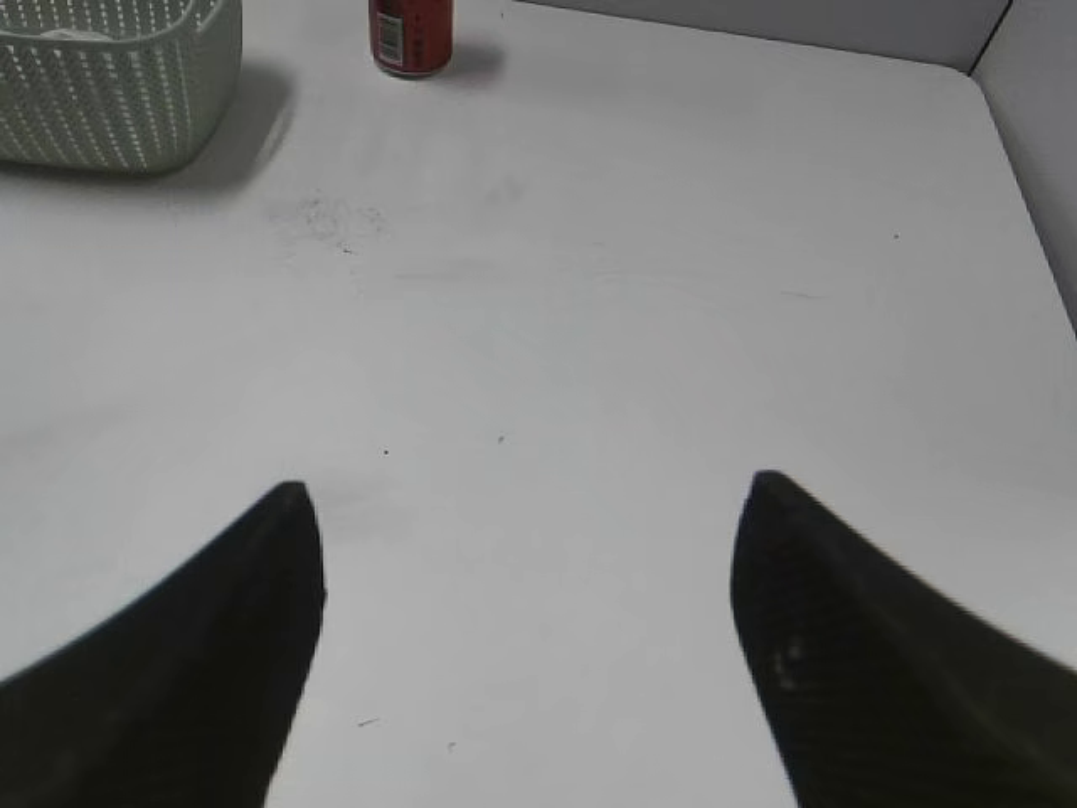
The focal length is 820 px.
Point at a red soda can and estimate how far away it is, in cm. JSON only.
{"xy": [413, 34], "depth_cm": 52.3}
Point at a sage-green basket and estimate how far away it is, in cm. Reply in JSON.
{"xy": [118, 101], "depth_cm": 41.7}
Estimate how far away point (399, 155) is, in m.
0.499
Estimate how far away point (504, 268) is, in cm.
44.5
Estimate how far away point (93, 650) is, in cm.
7.7
